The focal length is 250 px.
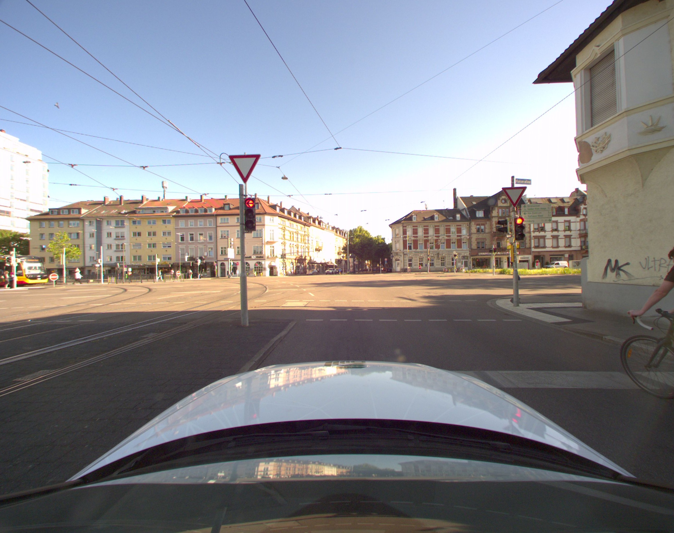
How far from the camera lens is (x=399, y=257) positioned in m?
58.2

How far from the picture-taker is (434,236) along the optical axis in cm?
5718

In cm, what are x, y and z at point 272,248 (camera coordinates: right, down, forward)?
(-1625, -371, 5890)

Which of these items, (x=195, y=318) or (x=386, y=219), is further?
(x=386, y=219)

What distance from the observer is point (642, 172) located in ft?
19.9

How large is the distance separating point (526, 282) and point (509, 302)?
1179 centimetres

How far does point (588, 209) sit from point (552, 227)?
64.1m

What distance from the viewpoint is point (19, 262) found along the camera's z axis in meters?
25.1

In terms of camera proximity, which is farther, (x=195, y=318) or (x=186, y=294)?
(x=186, y=294)

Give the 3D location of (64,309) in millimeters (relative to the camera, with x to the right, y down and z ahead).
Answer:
(-10702, 1706, 9741)

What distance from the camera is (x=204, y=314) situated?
799cm

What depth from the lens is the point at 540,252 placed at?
187ft

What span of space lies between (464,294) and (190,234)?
205 ft

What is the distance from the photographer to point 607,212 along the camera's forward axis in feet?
22.9

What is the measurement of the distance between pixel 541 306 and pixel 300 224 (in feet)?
218

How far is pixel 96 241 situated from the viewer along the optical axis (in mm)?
58415

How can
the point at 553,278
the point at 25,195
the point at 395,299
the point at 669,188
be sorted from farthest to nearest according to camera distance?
the point at 25,195
the point at 553,278
the point at 395,299
the point at 669,188

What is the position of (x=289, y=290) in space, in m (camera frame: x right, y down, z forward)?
(-3.32, 1.57, 15.91)

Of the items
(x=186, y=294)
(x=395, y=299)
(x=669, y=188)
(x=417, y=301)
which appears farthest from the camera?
(x=186, y=294)

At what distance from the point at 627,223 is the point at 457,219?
180 feet

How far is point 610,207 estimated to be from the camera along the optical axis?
6880 mm

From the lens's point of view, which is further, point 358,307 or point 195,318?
point 358,307

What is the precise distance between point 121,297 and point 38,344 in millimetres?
10708
